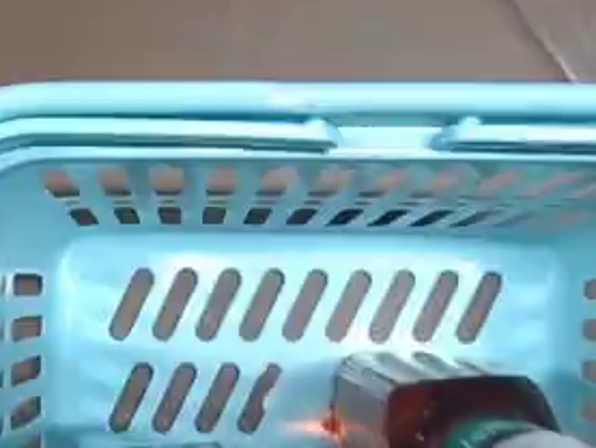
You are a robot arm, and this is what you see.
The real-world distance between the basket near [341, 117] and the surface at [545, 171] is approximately 3.1 inches.
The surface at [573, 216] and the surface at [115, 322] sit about 8.4 inches from each other.
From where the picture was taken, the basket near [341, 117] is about 10.0 inches away.
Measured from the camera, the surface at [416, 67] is 17.4 inches away.
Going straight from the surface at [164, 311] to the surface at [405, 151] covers 7.4 inches.
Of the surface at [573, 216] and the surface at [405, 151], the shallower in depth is the surface at [405, 151].
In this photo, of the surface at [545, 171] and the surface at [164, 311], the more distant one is the surface at [164, 311].
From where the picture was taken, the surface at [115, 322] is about 16.1 inches away.
